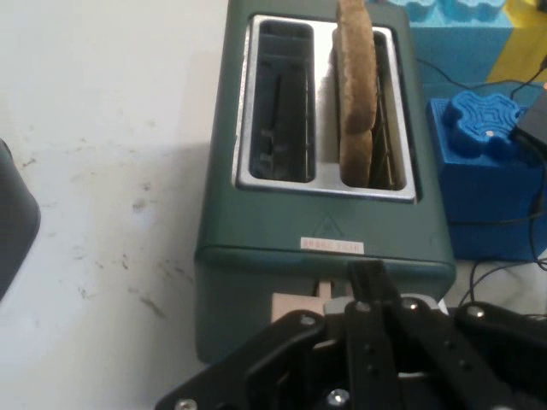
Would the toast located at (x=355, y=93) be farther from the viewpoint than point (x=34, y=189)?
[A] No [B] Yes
[A]

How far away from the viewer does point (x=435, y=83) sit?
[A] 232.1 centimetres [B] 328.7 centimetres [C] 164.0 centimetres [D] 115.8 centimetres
[D]

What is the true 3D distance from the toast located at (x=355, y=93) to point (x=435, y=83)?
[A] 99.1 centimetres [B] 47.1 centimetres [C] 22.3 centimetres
[A]

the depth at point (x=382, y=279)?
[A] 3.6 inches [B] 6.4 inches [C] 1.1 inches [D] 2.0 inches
[B]

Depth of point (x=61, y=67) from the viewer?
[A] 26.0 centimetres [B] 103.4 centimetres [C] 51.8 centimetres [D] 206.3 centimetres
[C]

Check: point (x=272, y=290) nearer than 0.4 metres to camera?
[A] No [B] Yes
[B]

